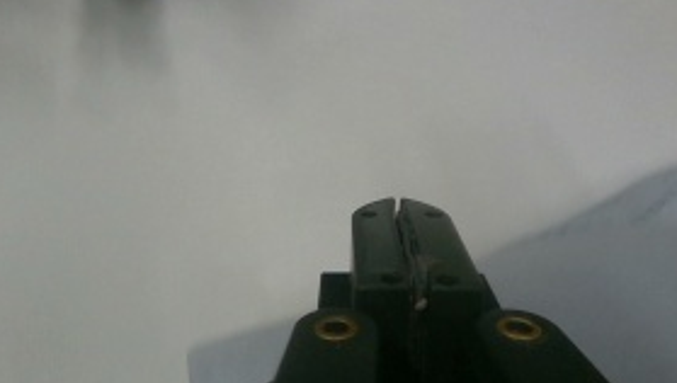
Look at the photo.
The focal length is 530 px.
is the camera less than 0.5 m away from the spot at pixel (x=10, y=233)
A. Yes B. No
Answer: A
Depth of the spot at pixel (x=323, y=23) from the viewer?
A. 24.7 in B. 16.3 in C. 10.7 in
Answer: C
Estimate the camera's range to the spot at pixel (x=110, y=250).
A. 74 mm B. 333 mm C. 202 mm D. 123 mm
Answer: C
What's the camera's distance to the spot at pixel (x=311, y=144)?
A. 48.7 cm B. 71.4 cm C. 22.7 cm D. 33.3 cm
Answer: C
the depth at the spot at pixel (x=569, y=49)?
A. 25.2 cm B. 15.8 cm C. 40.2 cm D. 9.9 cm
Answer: A
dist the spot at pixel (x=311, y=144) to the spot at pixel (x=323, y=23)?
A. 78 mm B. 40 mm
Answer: A
